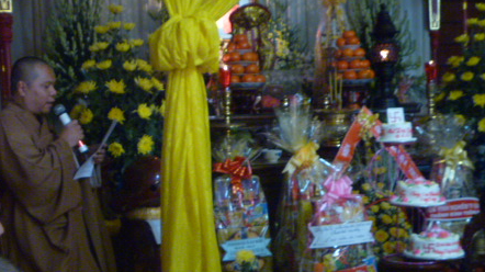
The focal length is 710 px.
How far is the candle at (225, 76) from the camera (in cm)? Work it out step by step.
Opposite edges: (224, 65), (227, 88)
Actual size ≈ 13.3 cm
Size in pixels = √((227 − 224)² + (88 − 65)²) = 23 px
Distance from the camera = focal length × actual size / size in pixels = 710 × 13.3 / 23 = 410.6 cm
